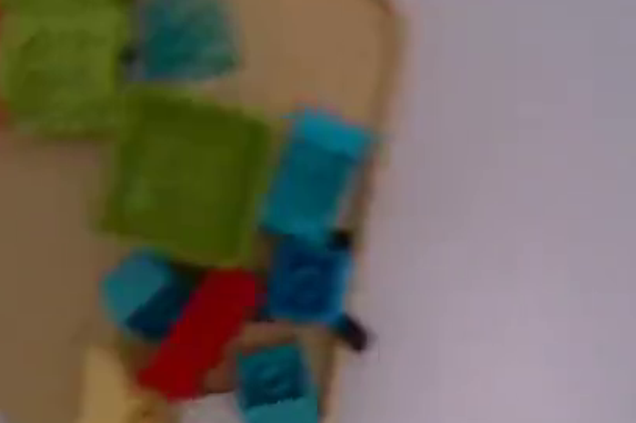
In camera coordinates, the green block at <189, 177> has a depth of 0.262 meters.
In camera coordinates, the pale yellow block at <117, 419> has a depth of 0.266 meters.
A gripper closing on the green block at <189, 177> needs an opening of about 0.063 meters.
